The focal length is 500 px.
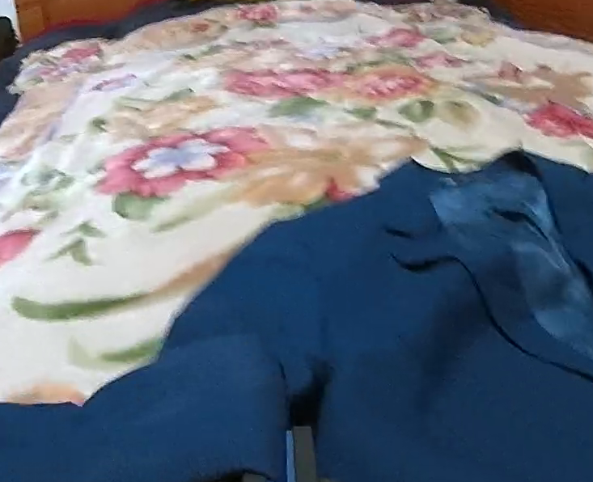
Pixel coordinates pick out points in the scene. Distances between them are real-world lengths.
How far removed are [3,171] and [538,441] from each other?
0.740m

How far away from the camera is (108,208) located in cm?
49.3

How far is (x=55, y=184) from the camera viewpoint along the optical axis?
0.571 meters

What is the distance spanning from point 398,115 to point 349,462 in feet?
1.737

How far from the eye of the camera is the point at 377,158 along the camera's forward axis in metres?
0.539

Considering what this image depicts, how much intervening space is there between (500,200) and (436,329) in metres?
0.195

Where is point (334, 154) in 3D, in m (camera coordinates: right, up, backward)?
(0.043, 0.099, -0.557)

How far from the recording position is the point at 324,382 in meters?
0.252

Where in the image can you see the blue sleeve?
[129,422]

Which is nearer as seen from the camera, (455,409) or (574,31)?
(455,409)

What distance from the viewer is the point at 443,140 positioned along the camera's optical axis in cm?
57.2

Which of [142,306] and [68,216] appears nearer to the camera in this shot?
[142,306]

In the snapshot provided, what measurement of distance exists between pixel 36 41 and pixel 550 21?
1543mm

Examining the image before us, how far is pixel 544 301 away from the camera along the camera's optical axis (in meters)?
0.318

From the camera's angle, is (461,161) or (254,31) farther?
(254,31)

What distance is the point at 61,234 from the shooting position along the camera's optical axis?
18.18 inches

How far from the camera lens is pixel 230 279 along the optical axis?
1.133 feet

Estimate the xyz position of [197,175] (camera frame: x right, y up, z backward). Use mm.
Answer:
(-107, 73, -534)
